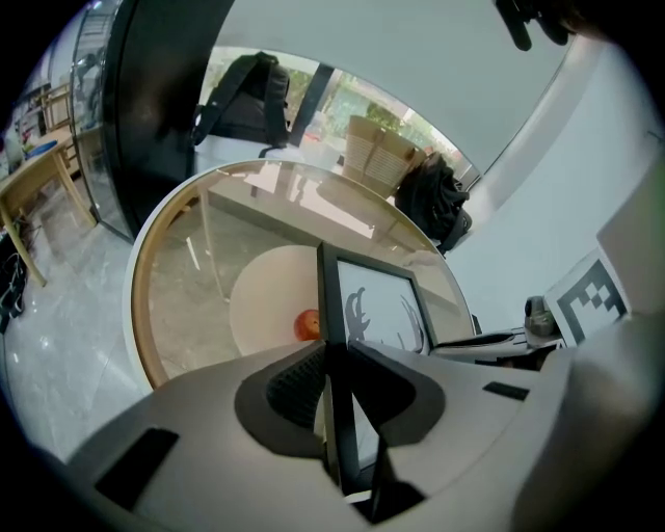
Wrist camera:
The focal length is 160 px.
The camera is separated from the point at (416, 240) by 45.4 cm.
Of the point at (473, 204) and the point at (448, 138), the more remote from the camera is the point at (473, 204).
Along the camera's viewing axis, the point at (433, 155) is 46.1 cm out.
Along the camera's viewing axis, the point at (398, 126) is 72.2 cm out.
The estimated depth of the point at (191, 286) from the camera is 40.7 cm.
